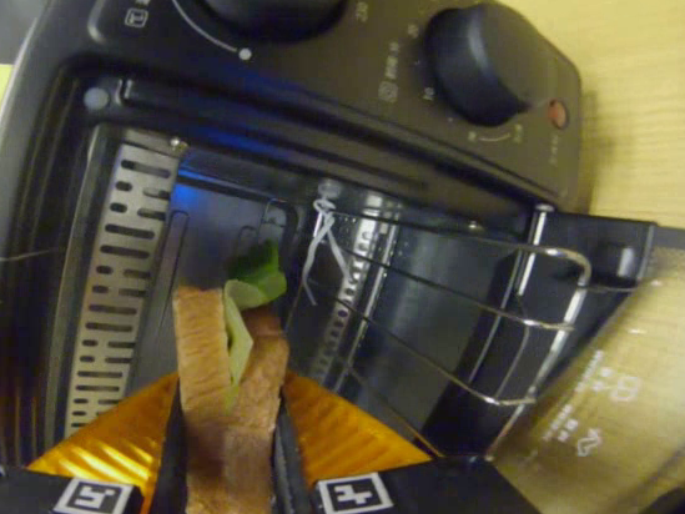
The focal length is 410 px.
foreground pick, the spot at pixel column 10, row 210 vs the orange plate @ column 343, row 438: The spot at pixel column 10, row 210.
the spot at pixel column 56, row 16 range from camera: 5.4 centimetres.
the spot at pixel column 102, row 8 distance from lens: 5.8 centimetres.
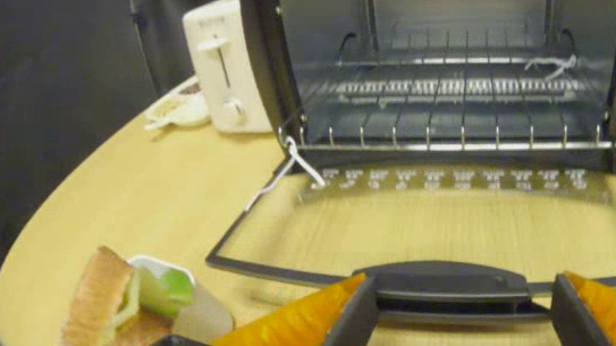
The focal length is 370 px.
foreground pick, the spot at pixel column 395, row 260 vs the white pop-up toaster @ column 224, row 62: The spot at pixel column 395, row 260.
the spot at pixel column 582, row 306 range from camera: 9.2 centimetres.
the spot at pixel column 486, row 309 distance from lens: 13.7 centimetres.
